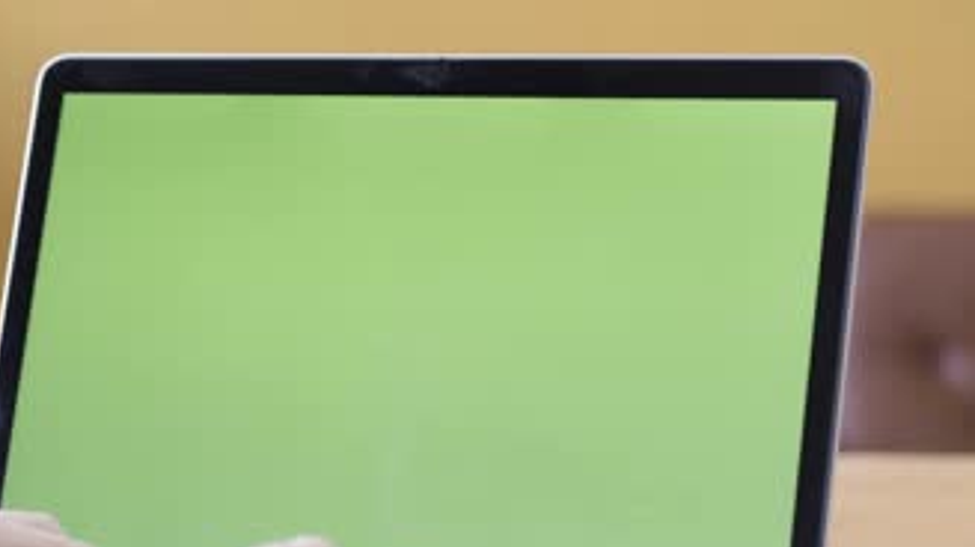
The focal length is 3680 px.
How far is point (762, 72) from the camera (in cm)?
148.1
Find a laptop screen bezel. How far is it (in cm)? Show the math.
Pixel: (500, 84)
Edge pixels: (37, 102), (839, 379)
Size in the image = √((839 - 37)² + (379 - 102)²) = 848 px
True size ≈ 34.4 cm
Depth = focal length × true size / size in the image = 3680 × 34.4 / 848 = 149.3 cm
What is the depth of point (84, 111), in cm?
164.1
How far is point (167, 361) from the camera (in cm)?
160.4
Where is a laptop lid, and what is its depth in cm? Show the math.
Pixel: (450, 334)
Edge pixels: (13, 272), (833, 379)
Size in the image = √((833 - 13)² + (379 - 272)²) = 827 px
True size ≈ 34.7 cm
Depth = focal length × true size / size in the image = 3680 × 34.7 / 827 = 154.4 cm
